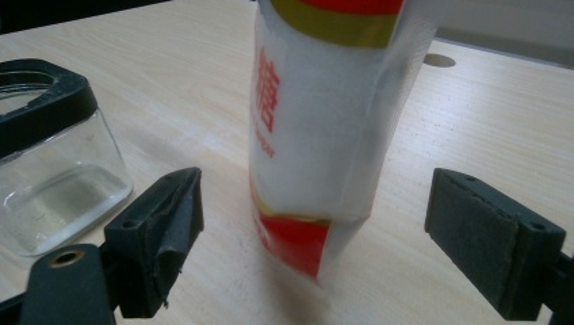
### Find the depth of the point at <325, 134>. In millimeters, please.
91 mm

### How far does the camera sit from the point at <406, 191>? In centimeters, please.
20.9 cm

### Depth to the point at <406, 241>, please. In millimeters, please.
178 mm

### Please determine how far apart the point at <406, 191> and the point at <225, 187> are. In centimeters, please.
13.0 cm

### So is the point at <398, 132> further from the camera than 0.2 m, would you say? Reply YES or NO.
YES

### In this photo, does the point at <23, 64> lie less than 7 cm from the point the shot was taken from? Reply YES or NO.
NO

